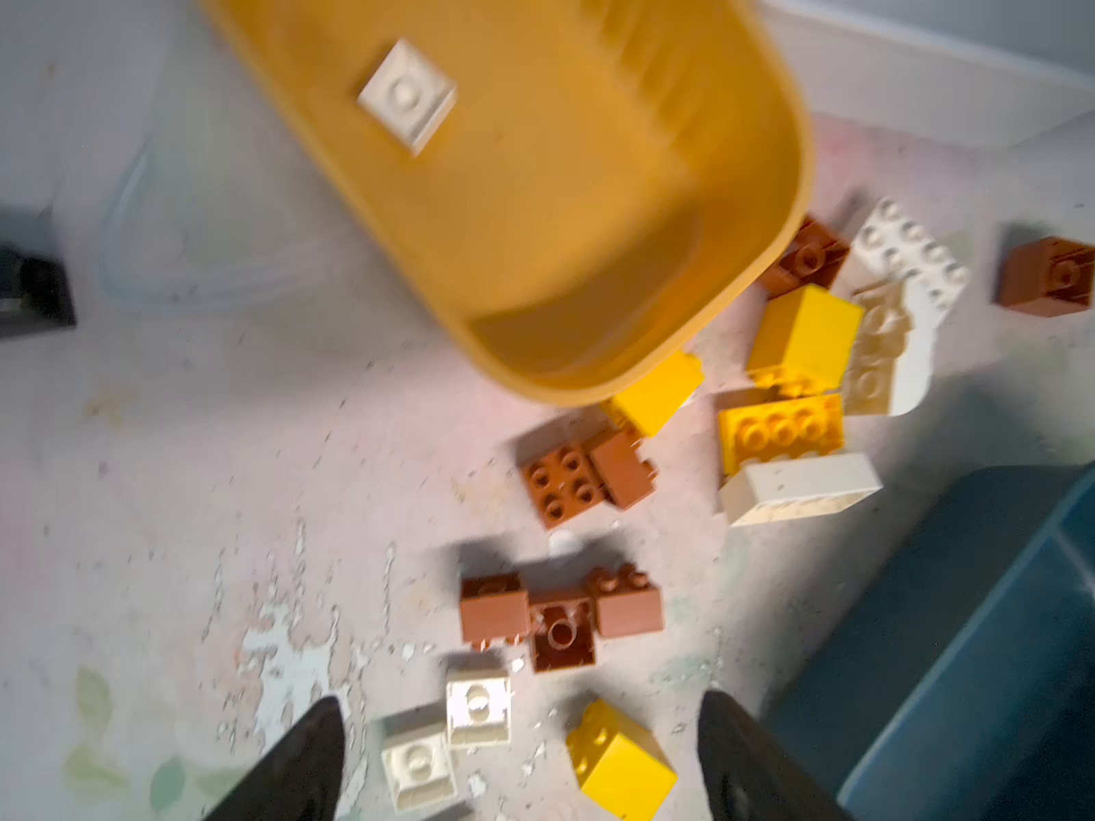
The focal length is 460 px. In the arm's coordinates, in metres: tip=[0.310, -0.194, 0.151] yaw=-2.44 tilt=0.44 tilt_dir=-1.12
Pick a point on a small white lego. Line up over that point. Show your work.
Small white lego: pixel (479, 720)
Where the gripper would land: (483, 534)
Gap right in the picture ≈ -0.003 m
Gap up in the picture ≈ -0.086 m
Picture right, in the arm's axes = (cos(yaw), sin(yaw)) = (cos(-2.44), sin(-2.44)) = (-0.764, -0.645)
Picture up, in the arm's axes = (-sin(yaw), cos(yaw)) = (0.645, -0.764)
Move = gap right · picture right + gap up · picture up = -0.003 · (-0.764, -0.645) + (-0.086) · (0.645, -0.764) = (-0.053, 0.068) m
Target = tip + move = (0.310, -0.194) + (-0.053, 0.068) = (0.257, -0.126) m
Length of the move = √((-0.053)² + 0.068²) = 0.086 m
Lined up before the move (within 0.02 m)? 0.086 ≥ 0.02, so no
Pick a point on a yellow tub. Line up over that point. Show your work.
Yellow tub: pixel (602, 192)
Where the gripper would land: (483, 534)
Gap right in the picture ≈ 0.063 m
Gap up in the picture ≈ 0.164 m
Picture right, in the arm's axes = (cos(yaw), sin(yaw)) = (cos(-2.44), sin(-2.44)) = (-0.764, -0.645)
Picture up, in the arm's axes = (-sin(yaw), cos(yaw)) = (0.645, -0.764)
Move = gap right · picture right + gap up · picture up = 0.063 · (-0.764, -0.645) + 0.164 · (0.645, -0.764) = (0.058, -0.166) m
Target = tip + move = (0.310, -0.194) + (0.058, -0.166) = (0.368, -0.360) m
Length of the move = √(0.058² + (-0.166)²) = 0.176 m
Lined up before the move (within 0.02 m)? 0.176 ≥ 0.02, so no
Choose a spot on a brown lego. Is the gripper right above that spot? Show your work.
Brown lego: pixel (1050, 269)
Where the gripper would land: (483, 534)
Gap right in the picture ≈ 0.308 m
Gap up in the picture ≈ 0.130 m
Picture right, in the arm's axes = (cos(yaw), sin(yaw)) = (cos(-2.44), sin(-2.44)) = (-0.764, -0.645)
Picture up, in the arm's axes = (-sin(yaw), cos(yaw)) = (0.645, -0.764)
Move = gap right · picture right + gap up · picture up = 0.308 · (-0.764, -0.645) + 0.130 · (0.645, -0.764) = (-0.151, -0.298) m
Target = tip + move = (0.310, -0.194) + (-0.151, -0.298) = (0.159, -0.492) m
Length of the move = √((-0.151)² + (-0.298)²) = 0.334 m
Lined up (within 0.02 m)? 0.334 ≥ 0.02, so no
